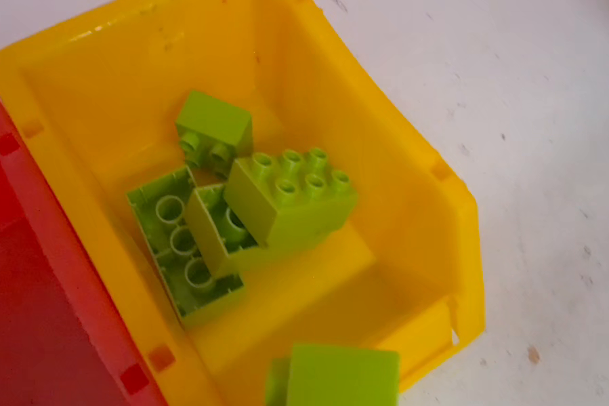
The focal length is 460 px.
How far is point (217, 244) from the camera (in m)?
0.187
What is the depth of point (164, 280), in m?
0.202
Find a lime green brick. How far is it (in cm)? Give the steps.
Pixel: (200, 292)
Edge pixels: (154, 181), (217, 314)
Apparent size = sqrt((217 - 154)^2 + (314 - 181)^2) = 147 px
Actual size ≈ 6.5 cm
Distance = focal length * actual size / apparent size = 460 * 6.5 / 147 = 20.3 cm
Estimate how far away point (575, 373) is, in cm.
22.7
